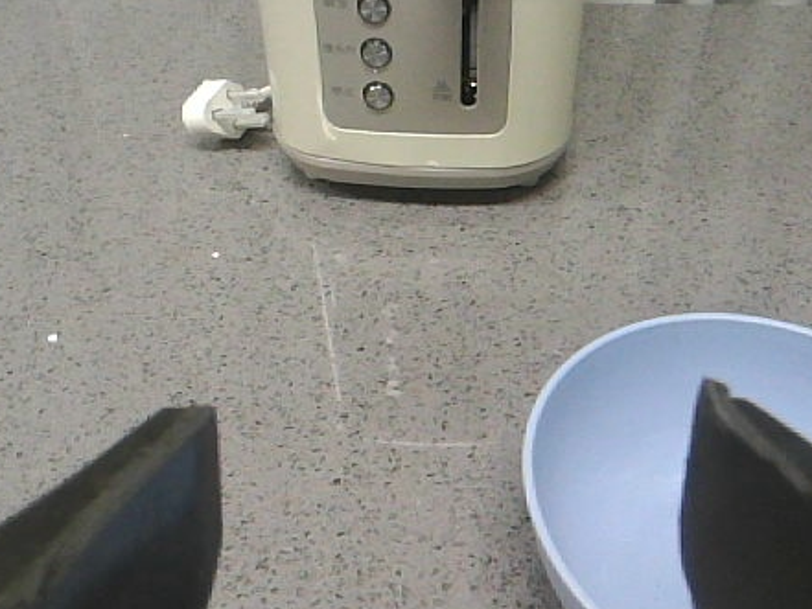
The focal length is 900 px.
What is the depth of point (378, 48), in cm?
38.8
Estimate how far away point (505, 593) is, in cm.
28.5
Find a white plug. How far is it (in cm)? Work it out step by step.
Position in the image: (220, 107)
Endpoints: (225, 80), (225, 137)
Size in pixels = 137 − 80 = 57 px
True size ≈ 3.0 cm
Depth = focal length × true size ÷ size in pixels = 900 × 3.0 ÷ 57 = 47.4 cm
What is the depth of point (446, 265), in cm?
41.0
